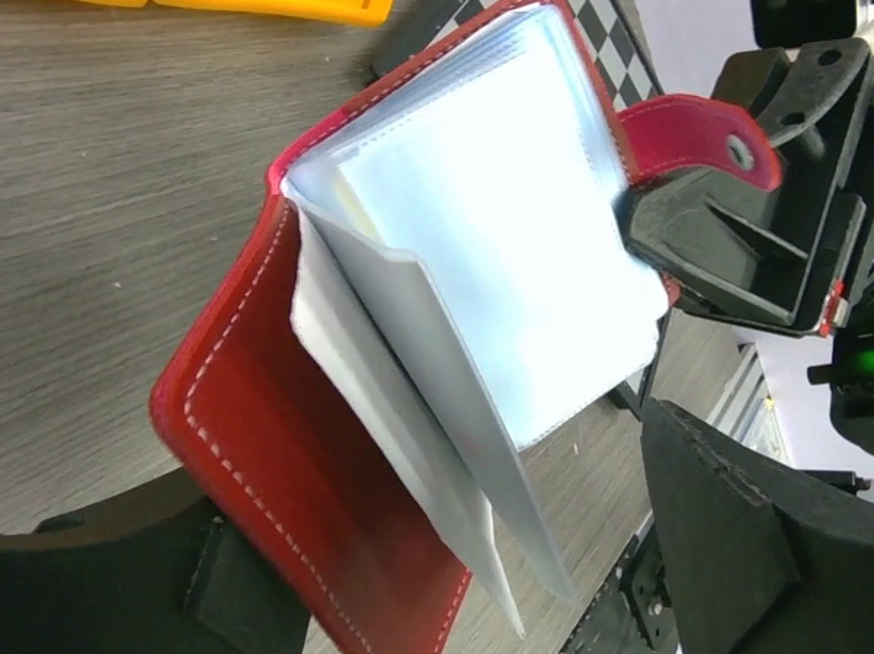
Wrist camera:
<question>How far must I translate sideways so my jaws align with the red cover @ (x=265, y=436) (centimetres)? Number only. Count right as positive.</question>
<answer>-3.1</answer>
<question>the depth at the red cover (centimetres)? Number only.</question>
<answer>8.9</answer>
